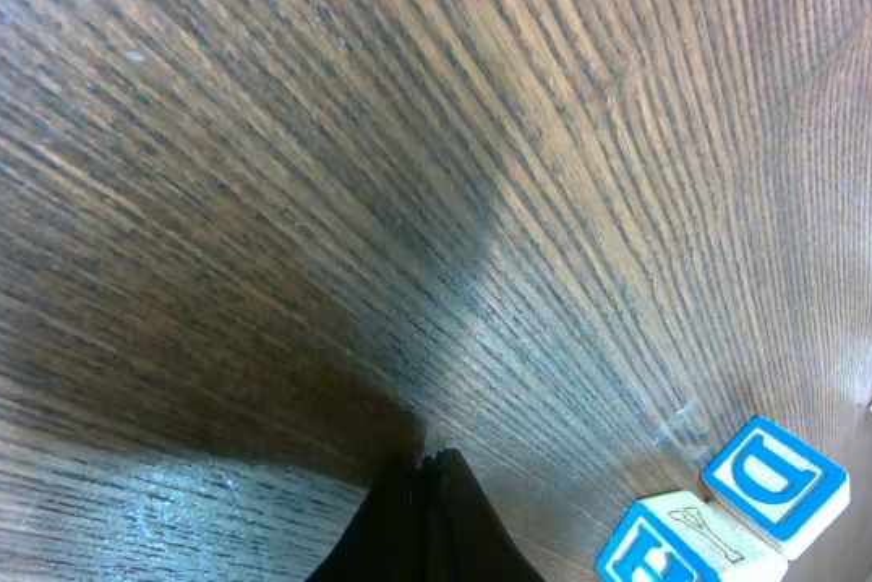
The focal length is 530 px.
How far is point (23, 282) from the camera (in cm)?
5.3
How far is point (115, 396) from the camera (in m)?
0.06
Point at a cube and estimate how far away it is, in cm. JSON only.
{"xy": [772, 479], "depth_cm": 16.6}
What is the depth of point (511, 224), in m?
0.08
